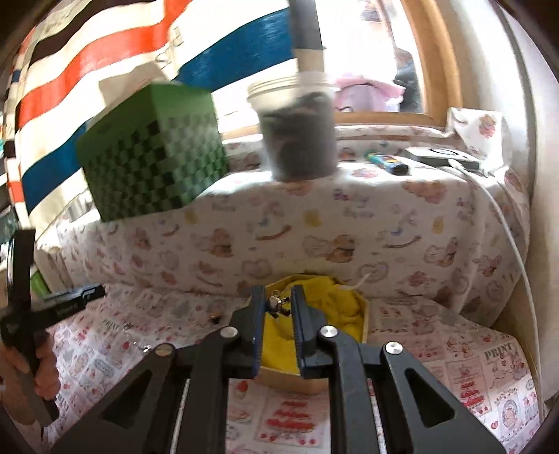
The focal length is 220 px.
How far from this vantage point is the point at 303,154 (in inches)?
7.52

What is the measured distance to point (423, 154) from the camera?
7.29 inches

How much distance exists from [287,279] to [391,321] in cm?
12.7

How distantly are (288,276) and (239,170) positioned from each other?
0.16m

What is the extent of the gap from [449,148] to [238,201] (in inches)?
11.31

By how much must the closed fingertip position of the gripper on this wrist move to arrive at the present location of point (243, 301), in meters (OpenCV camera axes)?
(-0.046, 0.049, 0.138)

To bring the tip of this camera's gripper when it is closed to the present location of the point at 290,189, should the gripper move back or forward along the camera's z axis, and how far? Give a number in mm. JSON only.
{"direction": "forward", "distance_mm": 61}

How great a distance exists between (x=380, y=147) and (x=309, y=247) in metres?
0.17

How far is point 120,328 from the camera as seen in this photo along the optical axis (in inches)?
8.95

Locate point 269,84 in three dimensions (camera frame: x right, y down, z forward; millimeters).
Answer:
(-8, -132, 153)

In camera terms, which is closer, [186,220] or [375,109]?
[186,220]

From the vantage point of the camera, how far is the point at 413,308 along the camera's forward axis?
0.21 m

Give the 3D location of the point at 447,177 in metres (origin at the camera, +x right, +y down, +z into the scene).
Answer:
(0.162, -0.055, 0.153)

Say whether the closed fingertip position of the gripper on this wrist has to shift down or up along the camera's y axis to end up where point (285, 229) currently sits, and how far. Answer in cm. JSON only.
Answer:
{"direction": "up", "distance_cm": 4.2}

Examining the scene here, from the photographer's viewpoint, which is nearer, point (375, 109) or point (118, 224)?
point (118, 224)

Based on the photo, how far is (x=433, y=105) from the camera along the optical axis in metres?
0.23

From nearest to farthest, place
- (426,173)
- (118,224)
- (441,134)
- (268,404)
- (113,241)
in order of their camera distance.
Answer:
(268,404) < (426,173) < (441,134) < (118,224) < (113,241)

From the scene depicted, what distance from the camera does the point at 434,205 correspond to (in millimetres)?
162

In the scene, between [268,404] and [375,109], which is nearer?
[268,404]

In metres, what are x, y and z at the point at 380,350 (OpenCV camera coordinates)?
(0.039, 0.043, 0.066)

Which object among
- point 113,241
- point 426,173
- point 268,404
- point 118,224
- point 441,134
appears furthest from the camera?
point 113,241

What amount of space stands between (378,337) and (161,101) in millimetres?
311

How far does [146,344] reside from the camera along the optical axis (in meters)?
0.21

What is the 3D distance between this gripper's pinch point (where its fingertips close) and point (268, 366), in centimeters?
7.7

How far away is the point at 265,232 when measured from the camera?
219mm

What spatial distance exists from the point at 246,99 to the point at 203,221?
13.7 centimetres

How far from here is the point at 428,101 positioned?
23.3 centimetres
